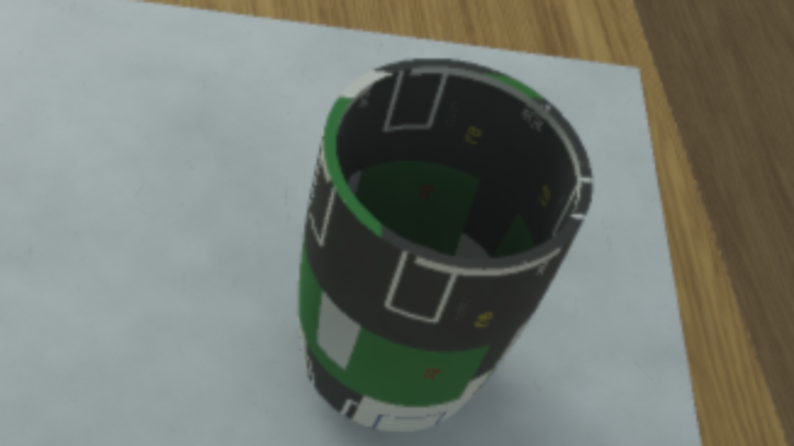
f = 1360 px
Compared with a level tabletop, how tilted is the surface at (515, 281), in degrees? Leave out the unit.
90

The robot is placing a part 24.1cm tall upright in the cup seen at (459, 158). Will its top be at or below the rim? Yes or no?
No.

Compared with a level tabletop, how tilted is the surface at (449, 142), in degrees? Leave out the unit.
88

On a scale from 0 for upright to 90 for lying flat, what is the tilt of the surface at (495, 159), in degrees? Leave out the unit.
2

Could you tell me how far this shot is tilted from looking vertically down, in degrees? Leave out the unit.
40

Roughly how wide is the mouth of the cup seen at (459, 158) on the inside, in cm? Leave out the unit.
8.7

